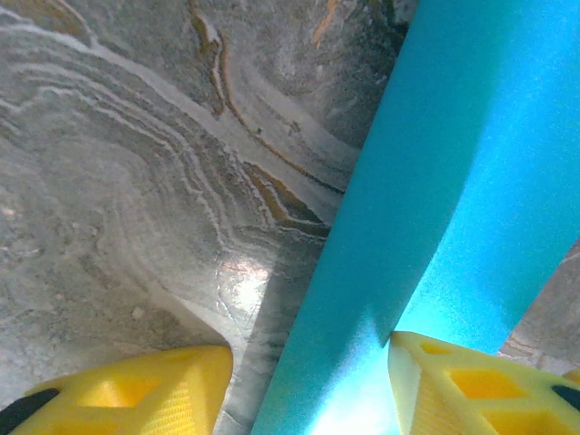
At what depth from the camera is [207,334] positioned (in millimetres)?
85

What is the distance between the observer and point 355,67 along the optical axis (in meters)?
0.065

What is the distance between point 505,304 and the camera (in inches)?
4.46

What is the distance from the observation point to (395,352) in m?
0.086

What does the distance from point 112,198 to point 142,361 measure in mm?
35

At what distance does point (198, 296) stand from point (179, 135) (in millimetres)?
36

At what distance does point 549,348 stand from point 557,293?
3.3cm

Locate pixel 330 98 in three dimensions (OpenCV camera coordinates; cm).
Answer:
(0.7, -2.2, 6.6)

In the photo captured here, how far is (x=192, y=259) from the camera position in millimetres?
74

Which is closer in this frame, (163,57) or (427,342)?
(163,57)

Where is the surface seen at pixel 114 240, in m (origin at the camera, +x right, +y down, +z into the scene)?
(-0.033, 0.004, 0.067)

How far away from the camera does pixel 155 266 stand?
0.237 ft

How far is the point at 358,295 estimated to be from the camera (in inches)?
3.23

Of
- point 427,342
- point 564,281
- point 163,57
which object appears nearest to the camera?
point 163,57

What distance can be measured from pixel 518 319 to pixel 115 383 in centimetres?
12.4

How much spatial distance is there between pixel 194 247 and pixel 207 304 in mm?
16

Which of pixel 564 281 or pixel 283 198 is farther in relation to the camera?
pixel 564 281

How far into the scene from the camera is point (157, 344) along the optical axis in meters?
0.082

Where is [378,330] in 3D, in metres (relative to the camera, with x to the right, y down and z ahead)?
(0.022, 0.028, 0.088)

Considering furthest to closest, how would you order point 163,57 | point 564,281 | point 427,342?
1. point 564,281
2. point 427,342
3. point 163,57

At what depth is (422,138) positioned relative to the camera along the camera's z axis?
2.72 inches

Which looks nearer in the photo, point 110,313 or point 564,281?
point 110,313

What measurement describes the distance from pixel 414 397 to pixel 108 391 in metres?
0.062
